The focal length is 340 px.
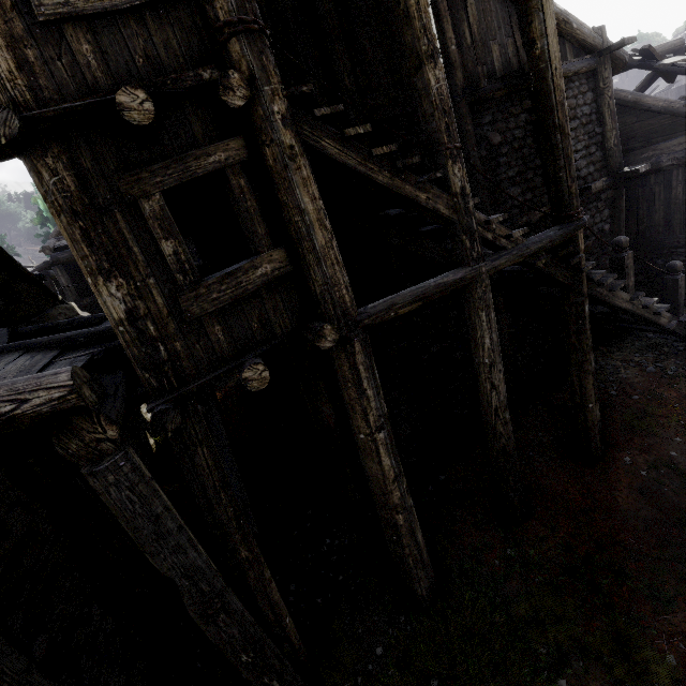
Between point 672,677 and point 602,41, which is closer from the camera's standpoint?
point 672,677

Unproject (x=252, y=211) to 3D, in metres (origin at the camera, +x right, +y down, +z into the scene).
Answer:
(-1.04, -1.51, 3.94)

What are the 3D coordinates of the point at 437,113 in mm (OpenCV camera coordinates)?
(1246, -3019, 4504)

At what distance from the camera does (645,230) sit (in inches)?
461

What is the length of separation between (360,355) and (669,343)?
10933 mm

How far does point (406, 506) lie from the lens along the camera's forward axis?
17.3ft

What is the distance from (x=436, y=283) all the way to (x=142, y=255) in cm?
371

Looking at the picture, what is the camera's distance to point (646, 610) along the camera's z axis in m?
4.97

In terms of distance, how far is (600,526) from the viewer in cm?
623

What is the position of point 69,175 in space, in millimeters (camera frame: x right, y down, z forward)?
(-2548, -1561, 3191)

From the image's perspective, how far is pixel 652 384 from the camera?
9.02 m

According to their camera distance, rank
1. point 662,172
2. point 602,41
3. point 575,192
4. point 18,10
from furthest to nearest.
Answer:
point 662,172
point 602,41
point 575,192
point 18,10

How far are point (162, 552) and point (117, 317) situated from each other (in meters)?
2.50

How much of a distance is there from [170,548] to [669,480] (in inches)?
344

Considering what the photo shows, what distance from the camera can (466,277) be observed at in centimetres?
511

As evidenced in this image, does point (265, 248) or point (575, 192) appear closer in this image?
point (265, 248)

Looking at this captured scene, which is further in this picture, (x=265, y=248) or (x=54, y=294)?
(x=54, y=294)

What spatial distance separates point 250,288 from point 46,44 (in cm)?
272

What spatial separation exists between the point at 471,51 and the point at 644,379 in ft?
29.9

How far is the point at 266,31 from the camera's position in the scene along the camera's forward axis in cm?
355

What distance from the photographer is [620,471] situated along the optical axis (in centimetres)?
713

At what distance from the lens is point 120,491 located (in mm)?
3369

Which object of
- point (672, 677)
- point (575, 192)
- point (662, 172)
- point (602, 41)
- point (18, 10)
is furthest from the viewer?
point (662, 172)
